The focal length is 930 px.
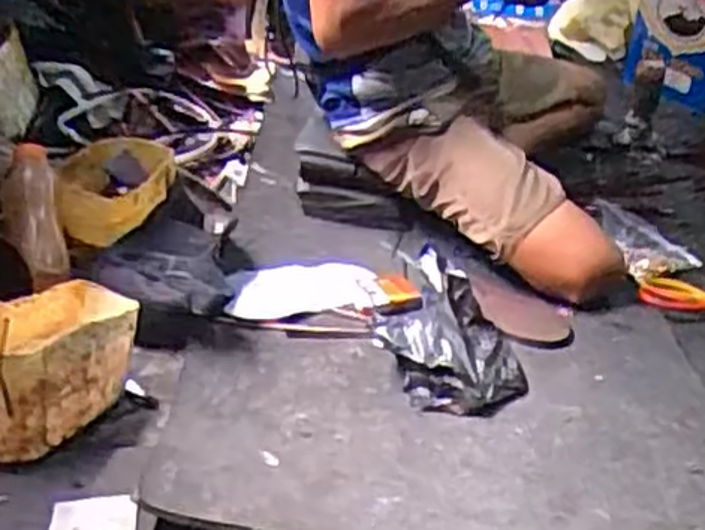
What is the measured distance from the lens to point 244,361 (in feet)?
3.508

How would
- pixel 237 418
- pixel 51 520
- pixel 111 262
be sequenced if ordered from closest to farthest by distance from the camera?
pixel 51 520, pixel 237 418, pixel 111 262

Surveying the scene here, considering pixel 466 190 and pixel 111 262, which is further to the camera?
pixel 466 190

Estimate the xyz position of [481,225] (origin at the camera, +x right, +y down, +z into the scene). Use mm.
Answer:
(178, -55, 1274)

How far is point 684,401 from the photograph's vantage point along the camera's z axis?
0.995 m

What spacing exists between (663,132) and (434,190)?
0.541 meters

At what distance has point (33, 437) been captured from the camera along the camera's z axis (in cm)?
88.2

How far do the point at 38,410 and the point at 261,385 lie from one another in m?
0.252

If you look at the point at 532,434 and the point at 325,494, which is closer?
the point at 325,494

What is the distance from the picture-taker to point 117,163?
52.42 inches

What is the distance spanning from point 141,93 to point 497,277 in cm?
67.8

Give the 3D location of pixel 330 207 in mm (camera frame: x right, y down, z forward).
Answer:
(-33, -87, 1416)

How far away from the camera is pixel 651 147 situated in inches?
64.04

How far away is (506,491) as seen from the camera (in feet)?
2.913

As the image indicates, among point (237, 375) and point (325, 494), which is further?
point (237, 375)

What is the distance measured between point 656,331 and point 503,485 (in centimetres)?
38.8

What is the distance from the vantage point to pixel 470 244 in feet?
4.297

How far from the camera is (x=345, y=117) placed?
54.29 inches

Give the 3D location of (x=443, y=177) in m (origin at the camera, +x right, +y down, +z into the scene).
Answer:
(0.130, -0.124, 1.308)

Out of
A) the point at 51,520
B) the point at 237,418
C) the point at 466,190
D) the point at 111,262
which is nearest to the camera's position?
the point at 51,520

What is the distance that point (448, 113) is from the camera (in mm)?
1344

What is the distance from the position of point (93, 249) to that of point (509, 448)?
0.602 metres

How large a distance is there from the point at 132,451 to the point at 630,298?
68.2 centimetres
